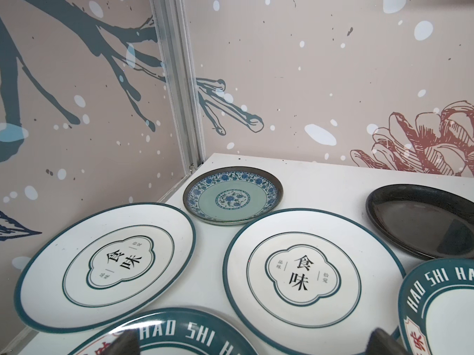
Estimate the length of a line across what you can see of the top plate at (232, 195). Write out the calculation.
Actual size ≈ 15.2 cm
Edge pixels: (182, 197), (282, 193)
Size in the image = √((282 - 182)² + (197 - 193)²) = 100 px
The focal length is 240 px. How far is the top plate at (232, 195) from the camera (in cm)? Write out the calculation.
Distance from the camera = focal length × actual size / size in the image = 240 × 15.2 / 100 = 36.5 cm
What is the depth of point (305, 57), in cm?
40.4
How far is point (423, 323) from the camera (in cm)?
19.6
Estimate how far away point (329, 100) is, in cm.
42.5
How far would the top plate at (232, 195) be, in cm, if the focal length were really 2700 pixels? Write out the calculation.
Distance from the camera = focal length × actual size / size in the image = 2700 × 15.2 / 100 = 410.4 cm
